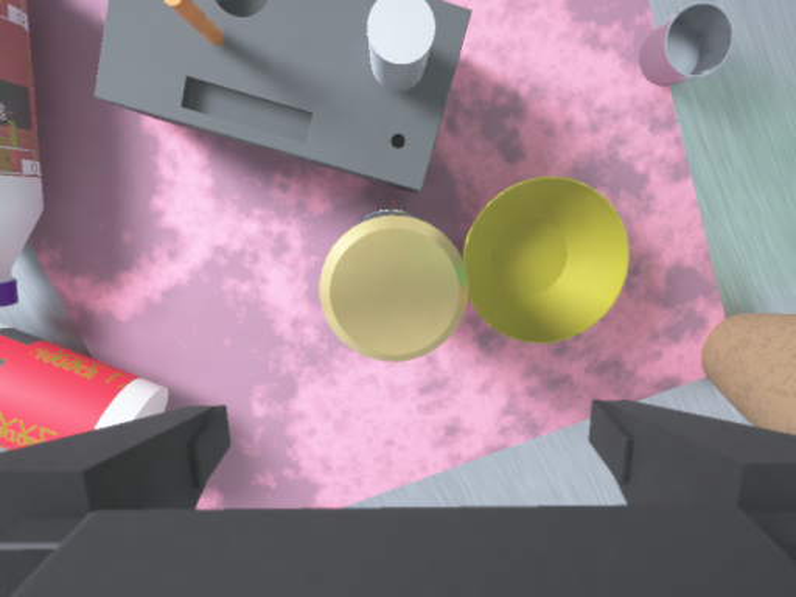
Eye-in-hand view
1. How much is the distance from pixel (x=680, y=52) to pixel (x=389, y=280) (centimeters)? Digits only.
23.9
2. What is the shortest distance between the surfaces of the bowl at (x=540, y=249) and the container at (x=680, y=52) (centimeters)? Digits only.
7.4
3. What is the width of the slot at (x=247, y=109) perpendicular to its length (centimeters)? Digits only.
1.4
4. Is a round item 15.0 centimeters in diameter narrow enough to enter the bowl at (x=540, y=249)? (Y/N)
N
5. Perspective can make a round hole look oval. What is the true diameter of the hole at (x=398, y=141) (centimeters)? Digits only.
0.7
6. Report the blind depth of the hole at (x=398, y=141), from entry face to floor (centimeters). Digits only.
0.7
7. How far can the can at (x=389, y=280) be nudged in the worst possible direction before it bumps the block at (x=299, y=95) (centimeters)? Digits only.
1.2
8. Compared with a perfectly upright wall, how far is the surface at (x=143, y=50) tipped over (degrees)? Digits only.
90
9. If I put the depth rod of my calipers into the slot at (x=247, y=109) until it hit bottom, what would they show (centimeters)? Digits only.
0.6
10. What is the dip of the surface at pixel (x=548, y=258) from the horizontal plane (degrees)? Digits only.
0
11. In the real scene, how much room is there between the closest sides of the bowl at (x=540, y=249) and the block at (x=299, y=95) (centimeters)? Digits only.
3.5
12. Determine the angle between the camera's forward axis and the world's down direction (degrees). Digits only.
12
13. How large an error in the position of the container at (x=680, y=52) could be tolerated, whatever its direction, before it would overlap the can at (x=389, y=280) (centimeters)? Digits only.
15.3
